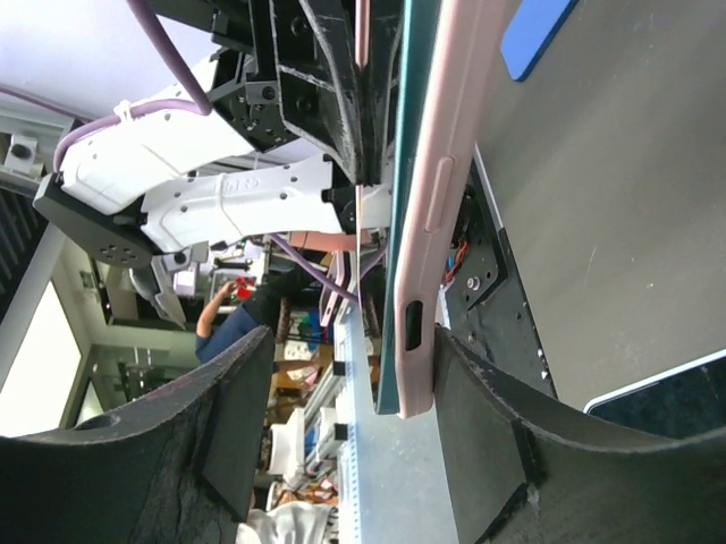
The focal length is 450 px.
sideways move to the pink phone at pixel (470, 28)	Right: 0.021m
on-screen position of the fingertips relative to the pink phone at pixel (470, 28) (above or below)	Below
